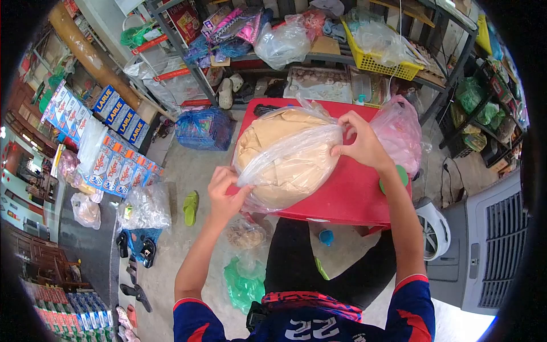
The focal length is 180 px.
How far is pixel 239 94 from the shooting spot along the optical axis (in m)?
1.127

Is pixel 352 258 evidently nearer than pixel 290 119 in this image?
No

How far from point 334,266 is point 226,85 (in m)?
1.343

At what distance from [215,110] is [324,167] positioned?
897 mm

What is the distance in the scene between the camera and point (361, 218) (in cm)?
47.8

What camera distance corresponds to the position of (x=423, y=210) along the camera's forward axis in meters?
0.565

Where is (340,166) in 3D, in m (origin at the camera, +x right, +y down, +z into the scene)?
(0.213, -0.017, 0.480)

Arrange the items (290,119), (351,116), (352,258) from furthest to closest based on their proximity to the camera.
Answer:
(352,258) → (290,119) → (351,116)

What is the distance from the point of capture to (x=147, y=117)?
1.226 metres

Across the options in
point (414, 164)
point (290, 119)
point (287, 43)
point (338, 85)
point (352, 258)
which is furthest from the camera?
point (338, 85)

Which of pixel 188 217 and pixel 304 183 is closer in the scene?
pixel 304 183

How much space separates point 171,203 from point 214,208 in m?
0.922

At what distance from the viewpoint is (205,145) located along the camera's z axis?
3.413 ft

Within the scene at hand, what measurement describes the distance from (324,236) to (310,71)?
1.054 meters

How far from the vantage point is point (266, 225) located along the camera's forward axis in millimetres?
962

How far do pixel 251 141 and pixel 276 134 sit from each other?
58mm

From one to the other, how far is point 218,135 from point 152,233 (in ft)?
2.885

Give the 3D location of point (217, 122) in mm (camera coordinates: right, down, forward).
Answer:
(-315, -314, 1054)

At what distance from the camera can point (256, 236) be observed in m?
0.847

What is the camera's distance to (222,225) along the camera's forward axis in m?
0.382

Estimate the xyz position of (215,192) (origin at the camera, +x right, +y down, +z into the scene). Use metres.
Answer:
(-0.110, 0.043, 0.359)

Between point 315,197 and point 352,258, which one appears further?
point 352,258

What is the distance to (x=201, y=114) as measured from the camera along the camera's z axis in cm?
98.5
